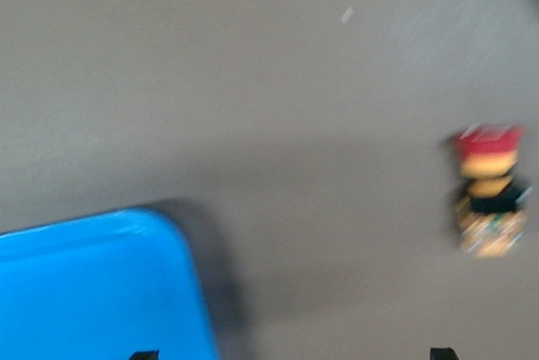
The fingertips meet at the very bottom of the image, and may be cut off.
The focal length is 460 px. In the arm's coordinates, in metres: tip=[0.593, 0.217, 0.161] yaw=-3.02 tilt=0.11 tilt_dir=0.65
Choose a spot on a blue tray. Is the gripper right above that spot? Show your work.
Blue tray: at (49, 307)
Spot straight below the gripper: (328, 235)
Gap right in the picture ≈ -0.214 m
Gap up in the picture ≈ -0.058 m
Picture right, in the arm's axes = (cos(yaw), sin(yaw)) = (cos(-3.02), sin(-3.02)) = (-0.993, -0.121)
Picture up, in the arm's axes = (-sin(yaw), cos(yaw)) = (0.121, -0.993)
Move = gap right · picture right + gap up · picture up = -0.214 · (-0.993, -0.121) + (-0.058) · (0.121, -0.993) = (0.205, 0.083) m
New position = tip + move = (0.593, 0.217) + (0.205, 0.083) = (0.798, 0.300) m
Distance to move = √(0.205² + 0.083²) = 0.221 m
Lined up (within 0.02 m)? 0.221 ≥ 0.02, so no
